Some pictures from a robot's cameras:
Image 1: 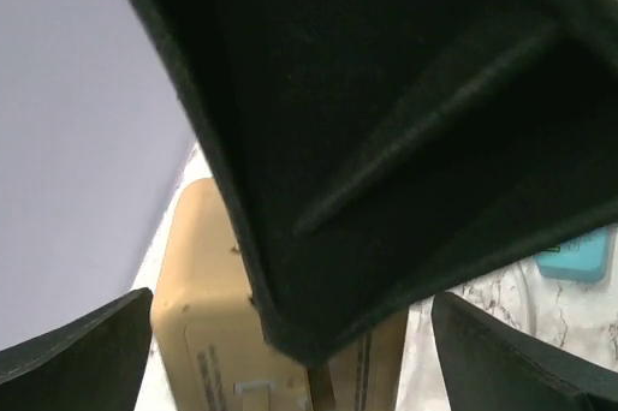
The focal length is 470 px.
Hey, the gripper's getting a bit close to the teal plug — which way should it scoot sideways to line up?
right
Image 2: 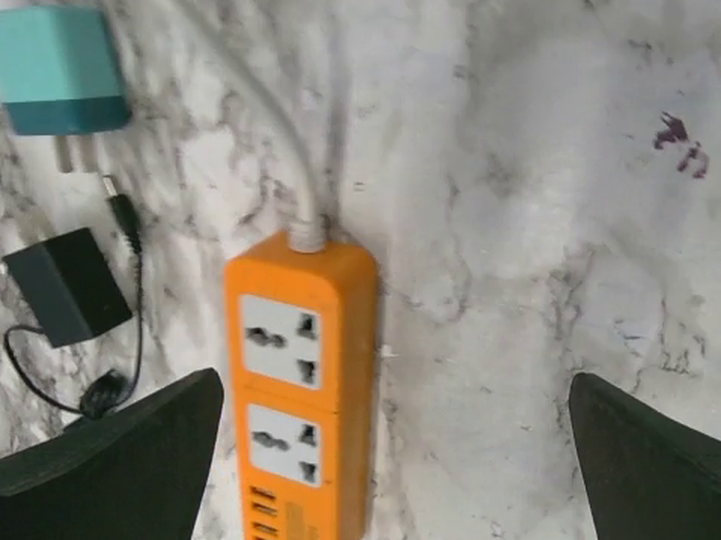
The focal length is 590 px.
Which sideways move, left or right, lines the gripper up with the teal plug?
left
